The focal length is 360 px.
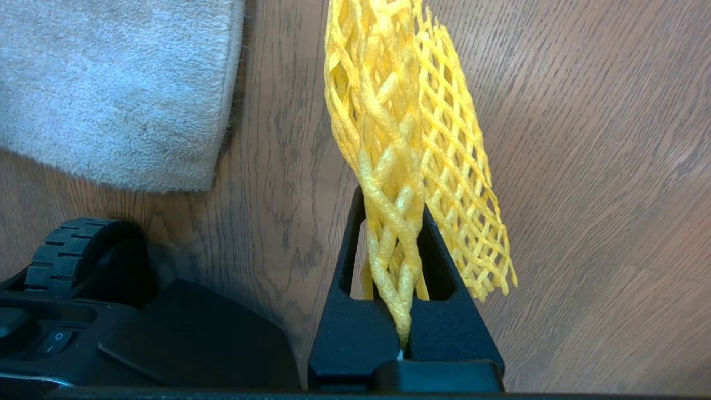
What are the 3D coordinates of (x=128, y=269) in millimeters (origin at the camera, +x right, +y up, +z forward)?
(-298, -89, 462)

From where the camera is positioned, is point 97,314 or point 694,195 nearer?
point 97,314

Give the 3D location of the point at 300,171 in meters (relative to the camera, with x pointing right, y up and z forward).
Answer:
(-0.068, 0.036, 0.434)

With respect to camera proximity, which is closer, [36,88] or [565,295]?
[36,88]

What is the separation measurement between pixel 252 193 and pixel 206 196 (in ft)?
0.20

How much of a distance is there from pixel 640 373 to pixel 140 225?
797 mm

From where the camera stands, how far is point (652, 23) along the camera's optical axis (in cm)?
34.0

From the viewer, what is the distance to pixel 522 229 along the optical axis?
0.45m

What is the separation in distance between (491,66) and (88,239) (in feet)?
1.57

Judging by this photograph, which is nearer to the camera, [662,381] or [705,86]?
[705,86]

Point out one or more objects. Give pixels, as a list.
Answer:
- cloth (405, 139)

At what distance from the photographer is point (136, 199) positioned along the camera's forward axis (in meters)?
0.47

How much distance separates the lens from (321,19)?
0.35 meters

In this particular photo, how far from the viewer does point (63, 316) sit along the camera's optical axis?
0.34 metres

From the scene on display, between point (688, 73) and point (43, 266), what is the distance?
2.304 ft

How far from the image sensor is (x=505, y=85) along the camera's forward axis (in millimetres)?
373

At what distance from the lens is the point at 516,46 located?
1.161 ft

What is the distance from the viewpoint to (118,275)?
0.44m
